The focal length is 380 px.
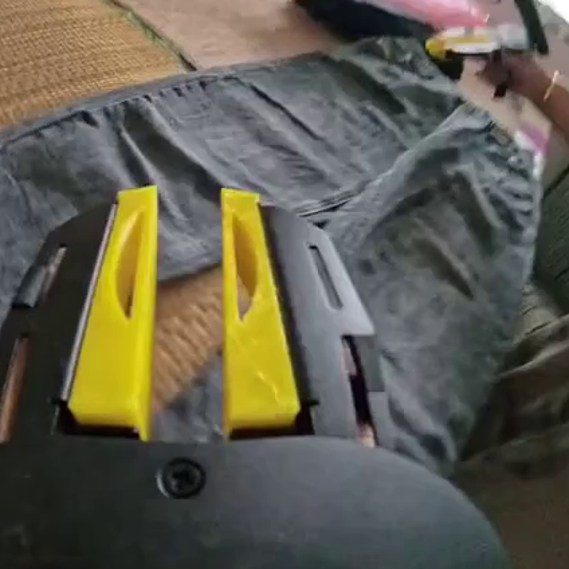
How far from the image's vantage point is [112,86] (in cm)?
43.6

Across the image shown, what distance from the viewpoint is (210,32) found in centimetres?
63.8

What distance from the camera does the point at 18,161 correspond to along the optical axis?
0.31 m

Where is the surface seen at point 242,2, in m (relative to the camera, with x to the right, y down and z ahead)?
(-0.080, -0.738, 0.813)

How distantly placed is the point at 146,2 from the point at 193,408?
0.82 m

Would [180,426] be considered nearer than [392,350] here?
Yes

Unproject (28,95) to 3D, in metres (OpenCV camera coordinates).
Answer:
(-0.326, -0.233, 0.367)

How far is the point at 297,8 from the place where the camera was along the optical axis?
92.2 cm

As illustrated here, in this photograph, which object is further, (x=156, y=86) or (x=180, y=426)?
(x=156, y=86)

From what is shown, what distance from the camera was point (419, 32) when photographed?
926 millimetres

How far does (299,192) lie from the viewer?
472 mm

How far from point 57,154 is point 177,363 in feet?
0.83

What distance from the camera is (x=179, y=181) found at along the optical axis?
397mm

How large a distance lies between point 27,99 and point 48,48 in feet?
0.49

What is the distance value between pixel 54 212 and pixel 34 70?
0.28 metres

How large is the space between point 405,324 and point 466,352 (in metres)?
0.09

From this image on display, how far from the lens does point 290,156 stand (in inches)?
19.79

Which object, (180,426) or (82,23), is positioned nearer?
(180,426)

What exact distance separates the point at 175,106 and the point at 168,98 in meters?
0.02

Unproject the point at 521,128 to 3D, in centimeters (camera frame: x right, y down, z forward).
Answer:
(79.4, -43.9, 105.6)

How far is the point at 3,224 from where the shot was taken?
0.916 ft
